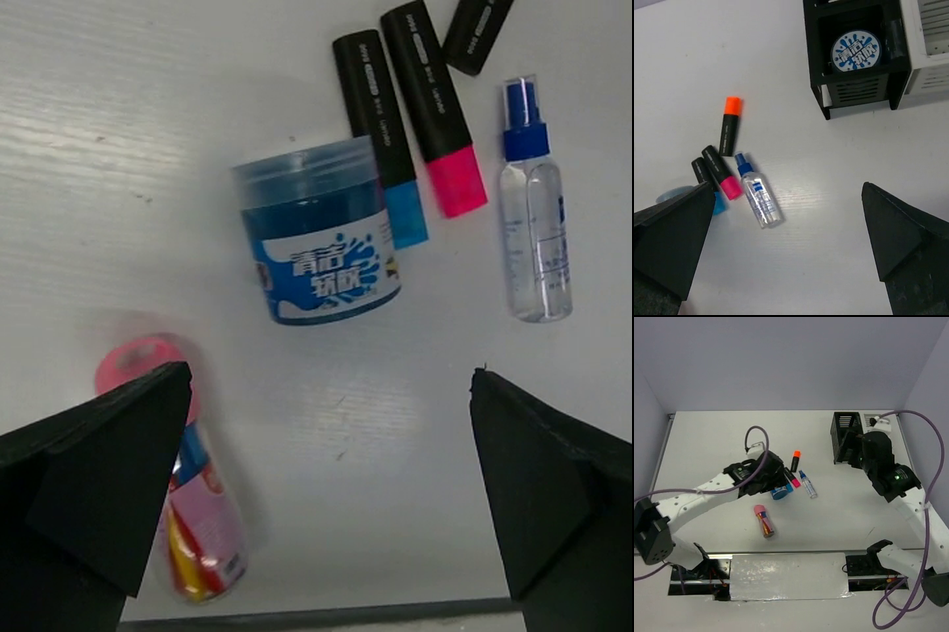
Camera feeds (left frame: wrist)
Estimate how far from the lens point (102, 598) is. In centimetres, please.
The camera is 10.2 cm from point (102, 598).
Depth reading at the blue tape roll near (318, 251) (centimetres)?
Its depth is about 20.9 cm.
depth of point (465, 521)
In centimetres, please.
Close to 33.5 cm.
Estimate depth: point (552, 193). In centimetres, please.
About 26.2 cm from the camera.
